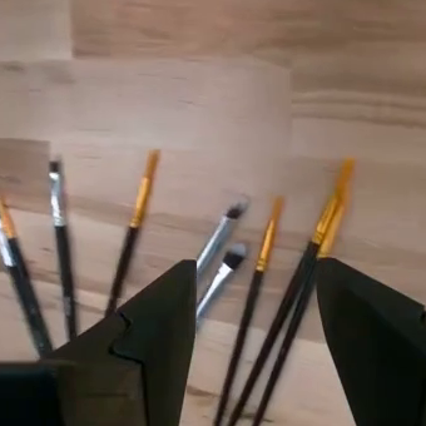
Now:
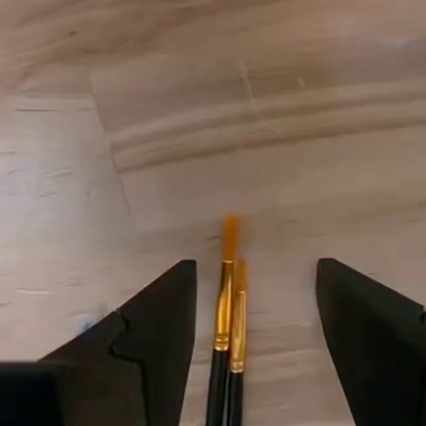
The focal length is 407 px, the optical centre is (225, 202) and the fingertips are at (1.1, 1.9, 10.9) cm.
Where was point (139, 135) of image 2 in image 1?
[312, 98]
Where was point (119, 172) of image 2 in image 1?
[292, 116]
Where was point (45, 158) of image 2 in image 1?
[250, 97]
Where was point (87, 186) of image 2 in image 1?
[269, 119]
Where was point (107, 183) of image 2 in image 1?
[282, 121]
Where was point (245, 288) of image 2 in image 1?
[344, 207]
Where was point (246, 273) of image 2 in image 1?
[347, 196]
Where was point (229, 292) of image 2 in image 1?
[334, 205]
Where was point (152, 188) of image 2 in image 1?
[308, 131]
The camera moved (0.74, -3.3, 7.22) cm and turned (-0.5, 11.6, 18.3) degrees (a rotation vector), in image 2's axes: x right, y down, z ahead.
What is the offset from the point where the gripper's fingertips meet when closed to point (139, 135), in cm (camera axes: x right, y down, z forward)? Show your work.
Same point in image 1: (312, 98)
Lens distortion: small
Corrected for the turn = (312, 98) rotated by (0.5, -11.6, -18.3) degrees = (193, 87)
Parallax in x = 193 - 139 = 54 px
Pixels from centre = 193 - 225 = -32 px
Depth = (focal length * move right - pixels from centre * move ahead) / parallax = (407 * 0.74 - (-32) * 7.22) / 54 = (301.18 - (-231.04)) / 54 = 532.22 / 54 = 9.9 cm
Right of the camera = (x - centre x) * depth / focal length = (139 - 225) * 9.9 / 407 = -2.1 cm
Down from the camera = (y - centre y) * depth / focal length = (135 - 202) * 9.9 / 407 = -1.6 cm
Offset = (right, down, depth) - fingertips = (-2.1, -1.6, 9.9) - (1.1, 1.9, 10.9) = (-3.2, -3.5, -1.0) cm
Between the fingers? no
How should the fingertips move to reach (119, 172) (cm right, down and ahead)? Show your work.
Same point in image 1: (292, 116)
Lens distortion: small
Corrected for the turn = (292, 116) rotated by (0.5, -11.6, -18.3) degrees = (180, 109)
Parallax in y = 109 - 172 = -63 px
Pixels from centre = 109 - 202 = -93 px
Depth = (focal length * move down - pixels from centre * move ahead) / parallax = (407 * (-3.3) - (-93) * 7.22) / (-63) = (-1343.1 - (-671.46)) / (-63) = -671.64 / (-63) = 10.7 cm
Right of the camera = (x - centre x) * depth / focal length = (119 - 225) * 10.7 / 407 = -2.8 cm
Down from the camera = (y - centre y) * depth / focal length = (172 - 202) * 10.7 / 407 = -0.8 cm
Offset = (right, down, depth) - fingertips = (-2.8, -0.8, 10.7) - (1.1, 1.9, 10.9) = (-3.9, -2.7, -0.2) cm
Between the fingers? no
